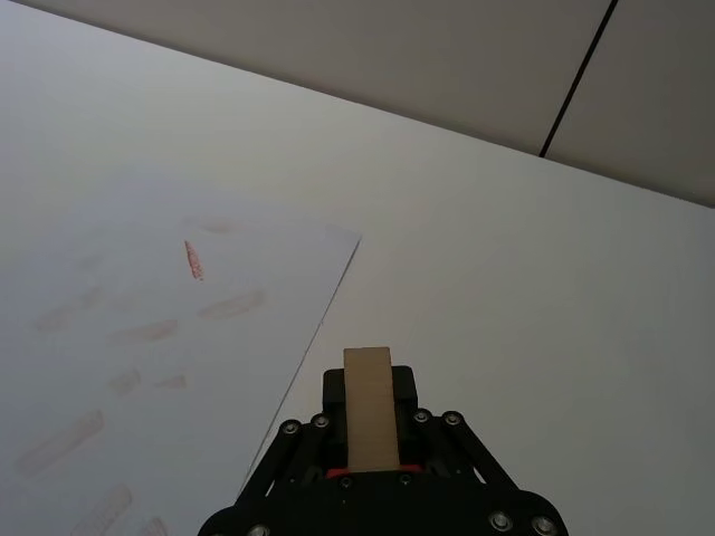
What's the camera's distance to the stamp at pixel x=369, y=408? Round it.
16 cm
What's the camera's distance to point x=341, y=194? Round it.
36 cm
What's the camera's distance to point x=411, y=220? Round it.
34 cm
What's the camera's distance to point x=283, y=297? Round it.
29 cm
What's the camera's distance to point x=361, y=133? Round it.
40 cm
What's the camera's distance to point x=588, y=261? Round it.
33 cm
